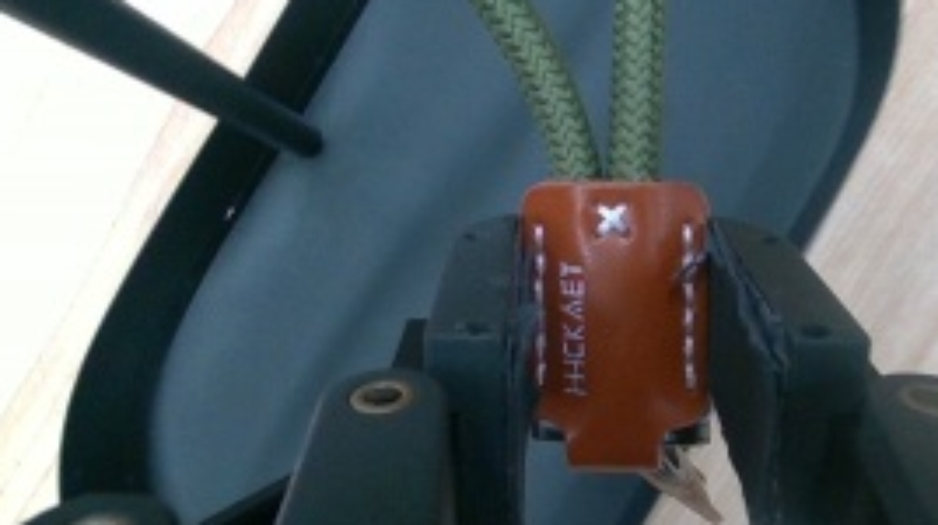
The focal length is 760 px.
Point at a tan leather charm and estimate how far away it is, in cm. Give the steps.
Location: (610, 232)
Edge pixels: (613, 182), (618, 465)
Span in the image = sqrt((618 - 613)^2 + (465 - 182)^2) = 283 px
Actual span: about 3.8 cm
Depth = focal length * actual span / span in the image = 760 * 3.8 / 283 = 10.2 cm
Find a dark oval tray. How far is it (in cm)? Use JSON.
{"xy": [281, 281], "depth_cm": 23.6}
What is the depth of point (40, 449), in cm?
23.8
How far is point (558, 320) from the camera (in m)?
0.100
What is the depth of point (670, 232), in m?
0.100
